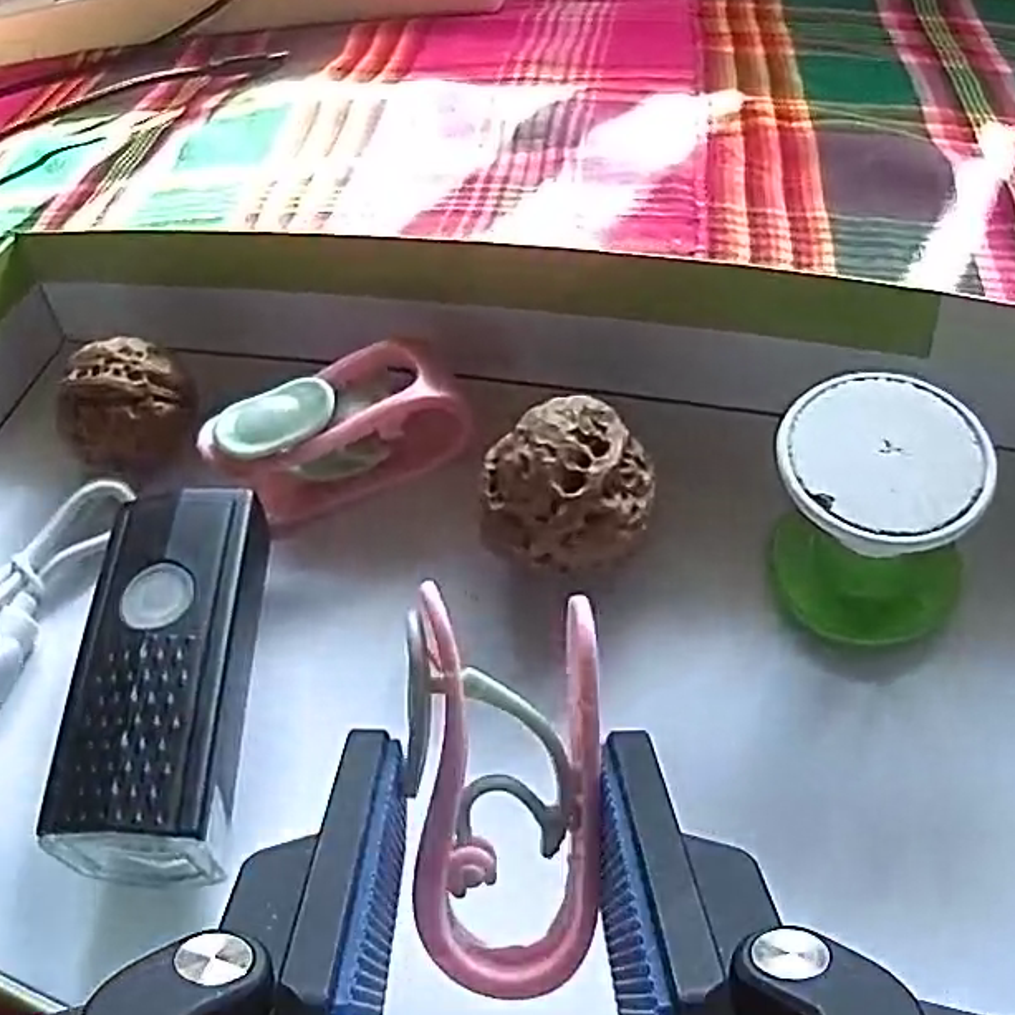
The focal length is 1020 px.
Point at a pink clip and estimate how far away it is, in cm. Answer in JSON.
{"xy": [396, 437], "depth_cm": 18.4}
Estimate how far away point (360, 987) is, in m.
0.080
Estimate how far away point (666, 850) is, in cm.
9.2
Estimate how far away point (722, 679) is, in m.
0.158
